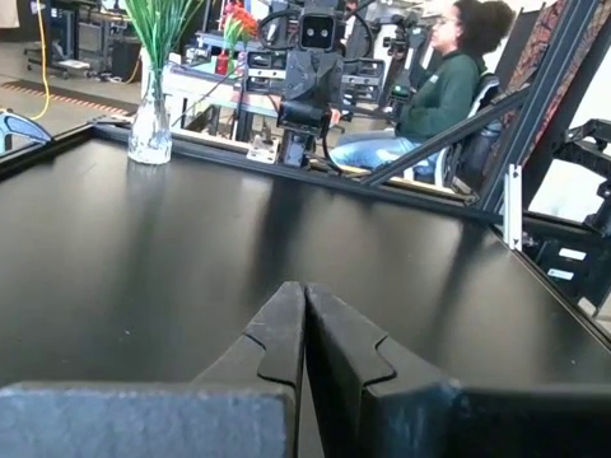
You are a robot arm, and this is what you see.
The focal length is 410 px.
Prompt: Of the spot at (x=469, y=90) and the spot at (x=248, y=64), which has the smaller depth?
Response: the spot at (x=248, y=64)

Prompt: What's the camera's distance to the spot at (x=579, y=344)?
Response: 456 millimetres

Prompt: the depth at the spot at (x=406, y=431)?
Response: 48 millimetres

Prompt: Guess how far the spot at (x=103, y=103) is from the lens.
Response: 4227 millimetres

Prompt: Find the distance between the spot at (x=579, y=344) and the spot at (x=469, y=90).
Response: 1747 millimetres

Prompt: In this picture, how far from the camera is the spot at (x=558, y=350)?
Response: 434 millimetres

